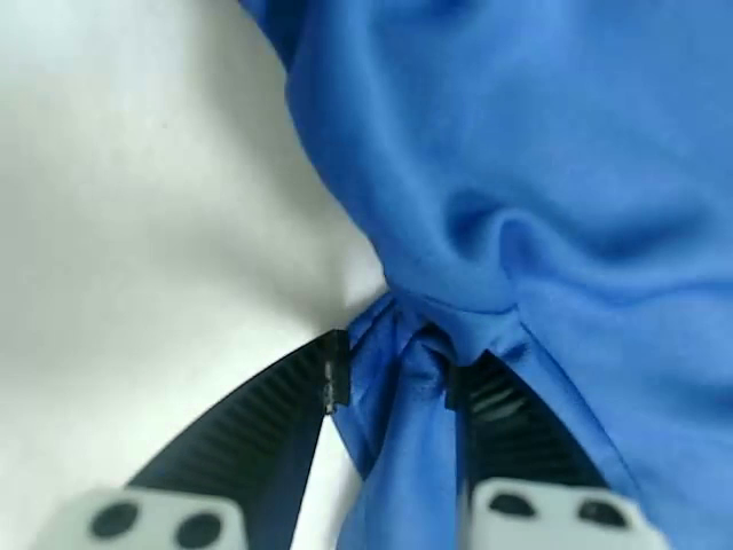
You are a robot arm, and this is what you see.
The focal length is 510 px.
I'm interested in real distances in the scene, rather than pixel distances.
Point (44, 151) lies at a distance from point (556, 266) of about 12.0 centimetres.
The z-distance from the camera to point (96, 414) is 12.9 centimetres.
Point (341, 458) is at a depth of 13.8 centimetres.
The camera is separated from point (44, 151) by 11.1 centimetres.
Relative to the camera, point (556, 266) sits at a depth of 12.9 centimetres.
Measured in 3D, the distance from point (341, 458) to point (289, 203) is 6.9 centimetres.
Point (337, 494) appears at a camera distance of 14.1 centimetres.
